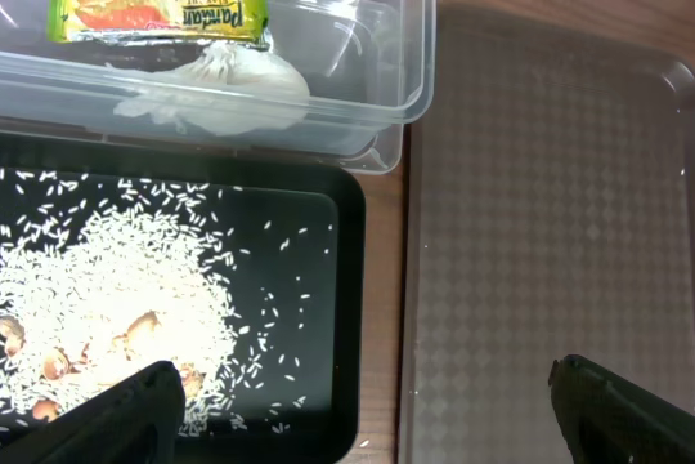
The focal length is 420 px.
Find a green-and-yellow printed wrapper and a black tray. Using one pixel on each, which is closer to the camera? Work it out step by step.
Green-and-yellow printed wrapper: at (116, 21), depth ≈ 26.8 cm
Black tray: at (301, 195), depth ≈ 30.5 cm
Depths: 26.8 < 30.5
Closer: green-and-yellow printed wrapper
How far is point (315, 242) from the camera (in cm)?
30.4
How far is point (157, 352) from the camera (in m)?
0.27
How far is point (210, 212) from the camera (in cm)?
28.8
